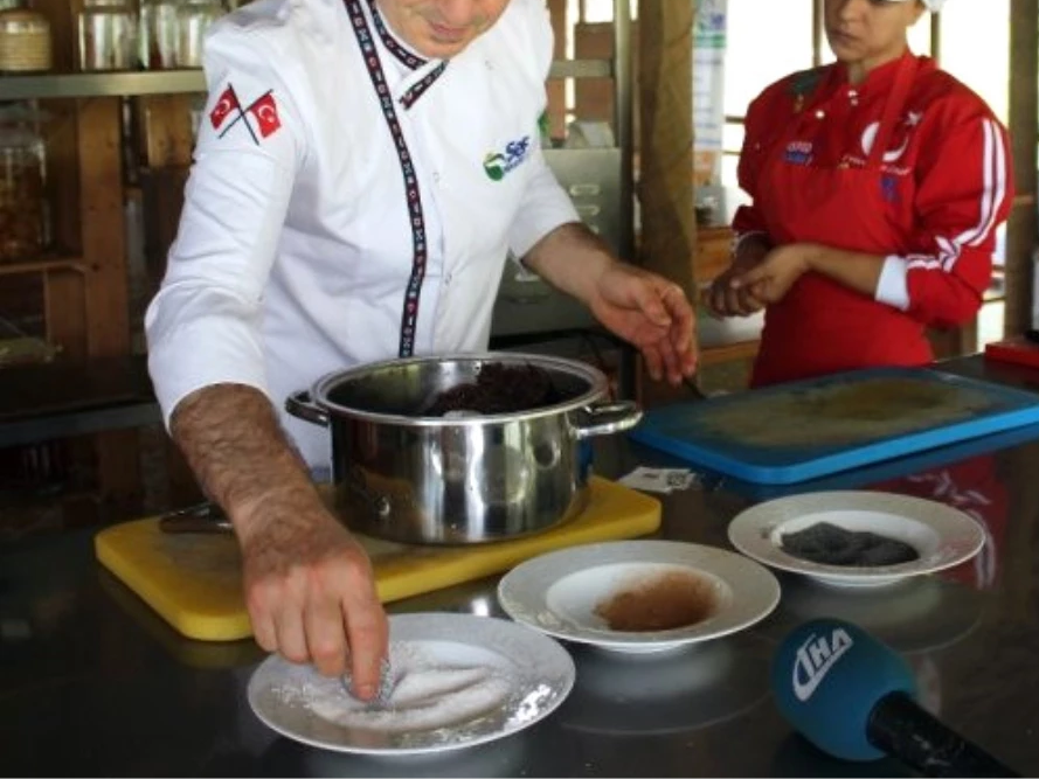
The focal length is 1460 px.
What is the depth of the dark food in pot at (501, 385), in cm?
141.8
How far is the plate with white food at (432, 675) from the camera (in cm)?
106.0
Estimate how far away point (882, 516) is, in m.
1.425
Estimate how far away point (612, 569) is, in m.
1.256
